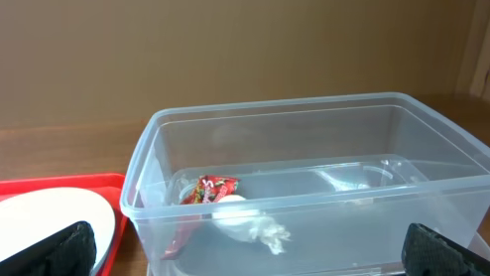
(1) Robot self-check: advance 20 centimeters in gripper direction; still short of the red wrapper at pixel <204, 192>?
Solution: yes
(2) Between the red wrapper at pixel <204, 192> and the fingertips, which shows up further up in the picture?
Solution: the red wrapper at pixel <204, 192>
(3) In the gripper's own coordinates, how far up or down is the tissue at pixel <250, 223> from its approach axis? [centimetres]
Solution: 10.0 down
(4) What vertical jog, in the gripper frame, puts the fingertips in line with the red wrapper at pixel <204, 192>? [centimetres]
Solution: 16.6 down
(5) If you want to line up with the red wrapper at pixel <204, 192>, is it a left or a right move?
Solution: left
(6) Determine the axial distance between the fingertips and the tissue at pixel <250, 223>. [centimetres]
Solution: 11.6
